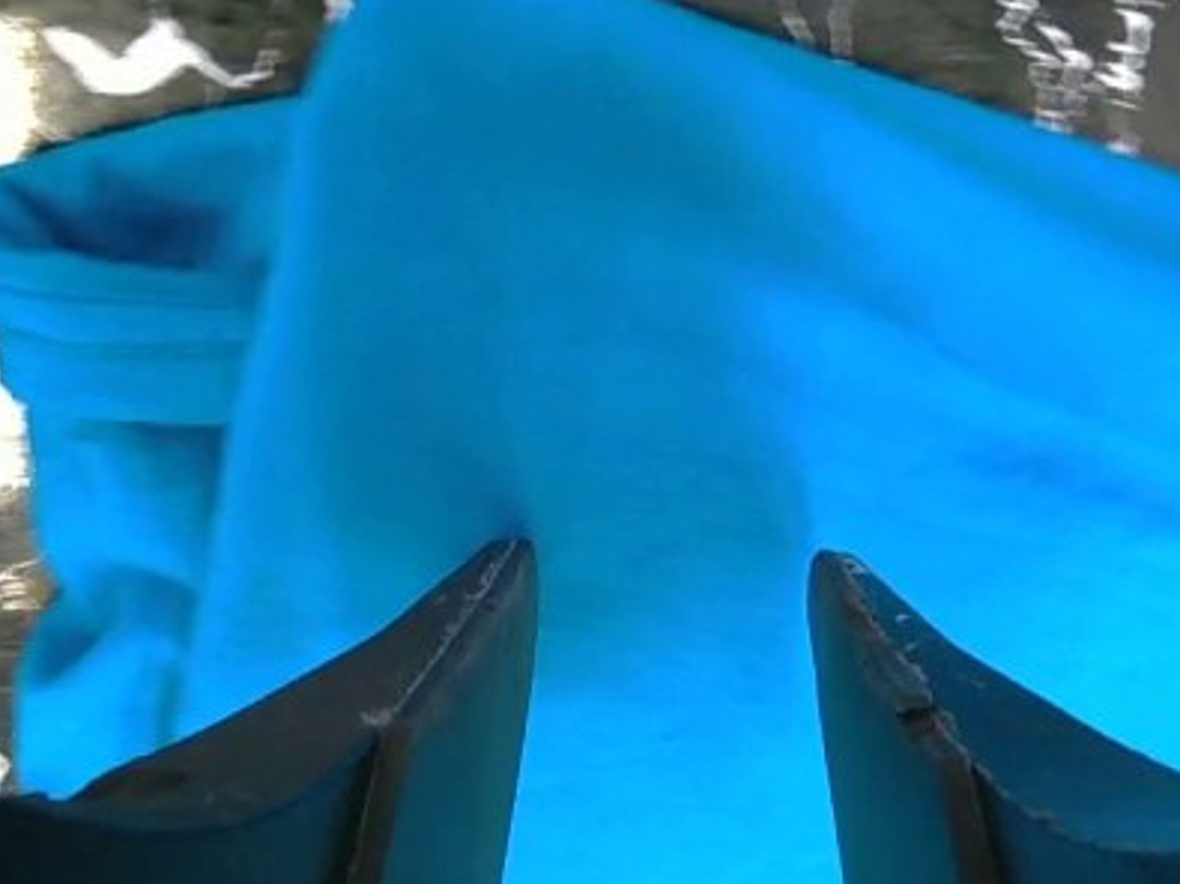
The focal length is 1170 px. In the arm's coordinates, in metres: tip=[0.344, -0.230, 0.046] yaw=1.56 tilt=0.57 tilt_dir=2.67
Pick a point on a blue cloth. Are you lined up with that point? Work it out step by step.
Blue cloth: at (664, 294)
Where the gripper would land: (647, 541)
Gap right in the picture: about 0.004 m
Gap up in the picture: about 0.034 m
Picture right, in the arm's axes = (cos(yaw), sin(yaw)) = (cos(1.56), sin(1.56)) = (0.011, 1.000)
Picture up, in the arm's axes = (-sin(yaw), cos(yaw)) = (-1.000, 0.011)
Move = gap right * picture right + gap up * picture up = 0.004 * (0.011, 1.000) + 0.034 * (-1.000, 0.011) = (-0.034, 0.004) m
Goal = tip + move = (0.344, -0.230) + (-0.034, 0.004) = (0.310, -0.226) m
Distance to move = sqrt((-0.034)^2 + 0.004^2) = 0.034 m
Lined up (within 0.02 m)? 0.034 >= 0.02, so no
